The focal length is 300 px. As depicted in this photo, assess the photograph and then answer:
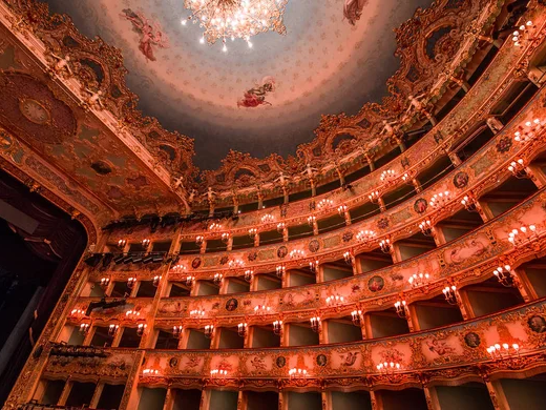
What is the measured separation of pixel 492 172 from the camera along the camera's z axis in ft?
30.8

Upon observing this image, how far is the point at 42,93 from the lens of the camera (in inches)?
514

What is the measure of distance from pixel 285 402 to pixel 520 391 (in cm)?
646

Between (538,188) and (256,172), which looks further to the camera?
(256,172)

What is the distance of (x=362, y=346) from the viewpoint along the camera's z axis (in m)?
9.57

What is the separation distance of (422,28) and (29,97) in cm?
1711

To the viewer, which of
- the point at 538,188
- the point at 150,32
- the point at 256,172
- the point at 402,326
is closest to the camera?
the point at 538,188

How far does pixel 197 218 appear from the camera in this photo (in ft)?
57.6

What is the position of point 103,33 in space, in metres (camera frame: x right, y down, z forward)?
(-7.56, -7.65, 13.15)

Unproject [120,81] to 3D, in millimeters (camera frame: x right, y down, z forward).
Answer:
(-7353, -5930, 14213)

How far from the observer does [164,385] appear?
11613 millimetres

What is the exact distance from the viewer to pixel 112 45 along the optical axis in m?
13.6

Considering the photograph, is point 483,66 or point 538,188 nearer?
point 538,188

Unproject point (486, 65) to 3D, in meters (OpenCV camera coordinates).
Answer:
(7.97, -5.20, 11.54)

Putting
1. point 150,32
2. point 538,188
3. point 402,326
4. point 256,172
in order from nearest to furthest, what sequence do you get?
point 538,188 < point 402,326 < point 150,32 < point 256,172

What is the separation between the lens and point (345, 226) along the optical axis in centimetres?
1307

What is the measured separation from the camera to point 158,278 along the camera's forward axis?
49.8 feet

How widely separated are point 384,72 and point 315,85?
129 inches

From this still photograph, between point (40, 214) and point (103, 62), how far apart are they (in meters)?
8.77

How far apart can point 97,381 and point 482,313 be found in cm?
1434

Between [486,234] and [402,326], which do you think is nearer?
[486,234]

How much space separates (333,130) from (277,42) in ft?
17.4

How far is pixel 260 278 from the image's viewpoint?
47.5ft
